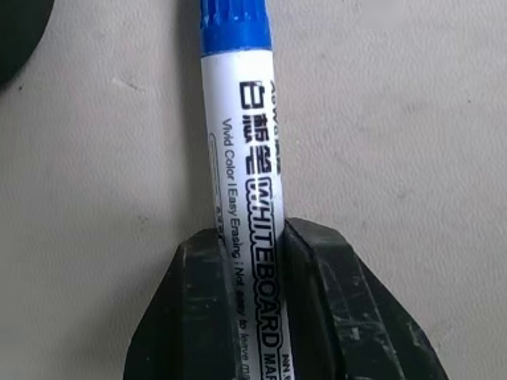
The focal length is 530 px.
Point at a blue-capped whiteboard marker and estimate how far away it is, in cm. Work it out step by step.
Location: (240, 92)
Edge pixels: (213, 182), (279, 177)
Size in pixels = √((279 - 213)² + (182 - 177)²) = 66 px
Physical size ≈ 1.2 cm
Depth = focal length × physical size / size in pixels = 530 × 1.2 / 66 = 9.6 cm
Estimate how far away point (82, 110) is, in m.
0.112
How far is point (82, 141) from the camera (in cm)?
11.3
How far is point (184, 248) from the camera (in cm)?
8.7
